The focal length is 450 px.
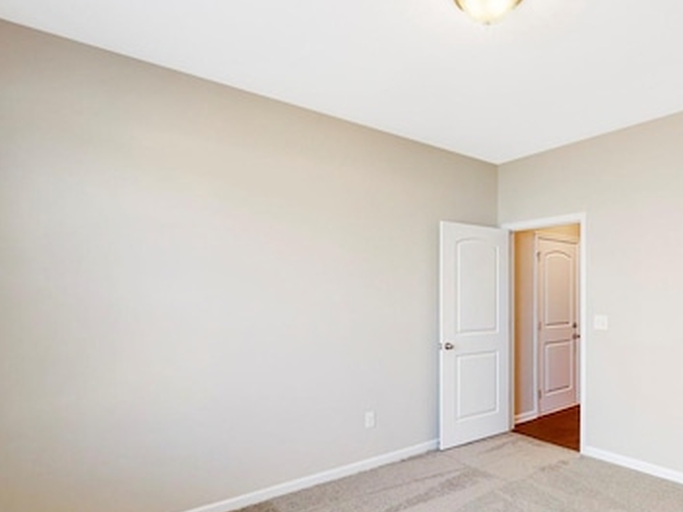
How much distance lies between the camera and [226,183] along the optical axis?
2977 millimetres

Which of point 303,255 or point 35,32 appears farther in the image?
point 303,255

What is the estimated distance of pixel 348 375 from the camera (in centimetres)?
331

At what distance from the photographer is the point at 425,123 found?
11.3 feet

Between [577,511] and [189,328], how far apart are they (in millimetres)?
2595

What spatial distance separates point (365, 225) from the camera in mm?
3487

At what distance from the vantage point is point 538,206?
3.93 metres

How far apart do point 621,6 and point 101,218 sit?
274cm

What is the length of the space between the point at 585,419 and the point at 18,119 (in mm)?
4172

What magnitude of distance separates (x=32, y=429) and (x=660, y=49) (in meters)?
3.71

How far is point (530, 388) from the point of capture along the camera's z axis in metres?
4.53

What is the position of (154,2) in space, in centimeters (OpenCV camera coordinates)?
(-79, -111, 226)

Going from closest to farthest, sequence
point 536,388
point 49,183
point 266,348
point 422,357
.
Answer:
point 49,183 < point 266,348 < point 422,357 < point 536,388

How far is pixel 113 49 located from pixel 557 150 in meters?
3.29

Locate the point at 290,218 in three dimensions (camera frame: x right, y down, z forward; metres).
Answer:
(-0.30, -0.24, 3.17)

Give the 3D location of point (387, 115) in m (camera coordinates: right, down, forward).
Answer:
(0.38, -1.00, 3.35)

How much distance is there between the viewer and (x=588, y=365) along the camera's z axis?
3.40m

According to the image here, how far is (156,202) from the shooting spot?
2765 millimetres

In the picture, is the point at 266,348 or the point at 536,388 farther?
the point at 536,388

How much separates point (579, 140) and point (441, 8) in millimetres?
2176

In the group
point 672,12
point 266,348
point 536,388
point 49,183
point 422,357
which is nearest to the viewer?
point 672,12

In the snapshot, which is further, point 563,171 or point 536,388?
point 536,388

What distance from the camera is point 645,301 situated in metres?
3.07
